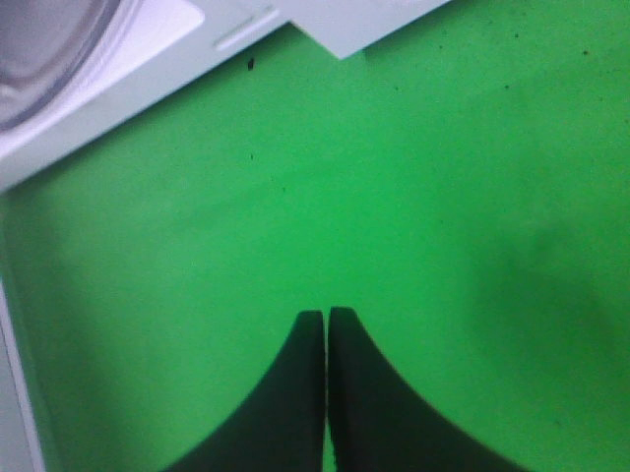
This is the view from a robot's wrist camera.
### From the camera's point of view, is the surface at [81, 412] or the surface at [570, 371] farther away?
The surface at [81, 412] is further.

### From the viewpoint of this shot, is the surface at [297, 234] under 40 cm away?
yes

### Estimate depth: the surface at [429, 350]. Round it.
Looks like 19 cm.

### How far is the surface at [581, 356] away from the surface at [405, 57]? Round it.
Looks like 14 cm.

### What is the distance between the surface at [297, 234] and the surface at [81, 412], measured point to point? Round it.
About 18 cm.

